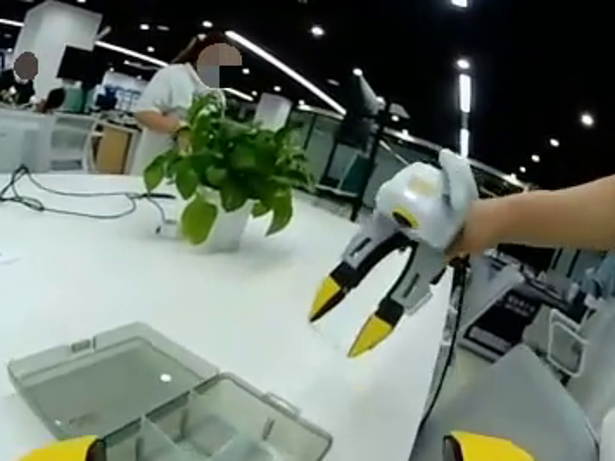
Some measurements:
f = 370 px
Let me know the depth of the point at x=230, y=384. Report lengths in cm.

29.2 cm

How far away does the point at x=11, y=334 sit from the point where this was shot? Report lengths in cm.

27.1 cm

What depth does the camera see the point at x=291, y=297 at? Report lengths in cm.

64.4 cm

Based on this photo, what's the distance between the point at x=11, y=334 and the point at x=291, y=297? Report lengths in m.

0.464 m

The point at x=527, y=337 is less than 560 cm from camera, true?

Yep

